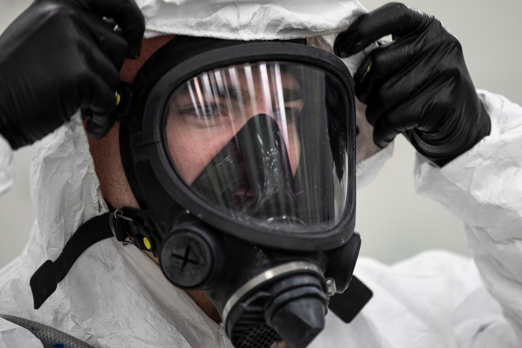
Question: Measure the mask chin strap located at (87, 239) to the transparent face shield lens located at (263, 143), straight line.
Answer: 18.7 cm.

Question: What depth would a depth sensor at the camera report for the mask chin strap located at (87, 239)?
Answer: 58.8 cm.

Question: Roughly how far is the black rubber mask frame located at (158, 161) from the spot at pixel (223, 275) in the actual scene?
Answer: 9.8 cm.

